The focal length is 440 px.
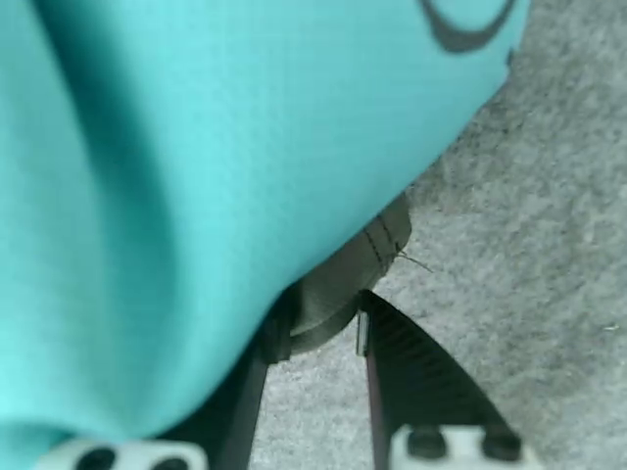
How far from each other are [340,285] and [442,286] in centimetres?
6.3

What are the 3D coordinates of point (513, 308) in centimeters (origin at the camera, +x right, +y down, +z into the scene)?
(8.4, 3.1, 18.0)

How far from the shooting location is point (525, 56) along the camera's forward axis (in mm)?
129

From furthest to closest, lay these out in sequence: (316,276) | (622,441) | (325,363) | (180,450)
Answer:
(622,441), (325,363), (316,276), (180,450)

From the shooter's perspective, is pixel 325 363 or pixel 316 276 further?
pixel 325 363

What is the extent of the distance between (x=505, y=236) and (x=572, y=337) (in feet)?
0.222

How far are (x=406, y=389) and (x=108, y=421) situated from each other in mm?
55

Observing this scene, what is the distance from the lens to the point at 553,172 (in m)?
0.150

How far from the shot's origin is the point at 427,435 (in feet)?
0.256

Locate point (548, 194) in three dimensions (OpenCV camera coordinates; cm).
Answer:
(8.4, -1.3, 15.4)

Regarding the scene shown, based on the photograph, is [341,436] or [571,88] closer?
[571,88]

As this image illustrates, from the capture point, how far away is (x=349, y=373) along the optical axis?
18.2 cm

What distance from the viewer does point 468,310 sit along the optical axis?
17.8 centimetres

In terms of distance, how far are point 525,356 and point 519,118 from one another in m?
0.110

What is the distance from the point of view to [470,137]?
143mm

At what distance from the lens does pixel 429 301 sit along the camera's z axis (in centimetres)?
17.3

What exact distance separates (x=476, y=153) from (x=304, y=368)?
0.102 metres

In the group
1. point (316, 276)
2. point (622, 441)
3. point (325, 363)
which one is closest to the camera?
point (316, 276)

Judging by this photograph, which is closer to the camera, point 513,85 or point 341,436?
point 513,85

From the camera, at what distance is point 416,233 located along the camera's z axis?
0.158 metres

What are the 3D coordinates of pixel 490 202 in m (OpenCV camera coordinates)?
(0.064, -0.010, 0.155)

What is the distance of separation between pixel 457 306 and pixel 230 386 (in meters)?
0.113

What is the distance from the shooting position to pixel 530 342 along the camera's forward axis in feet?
0.627
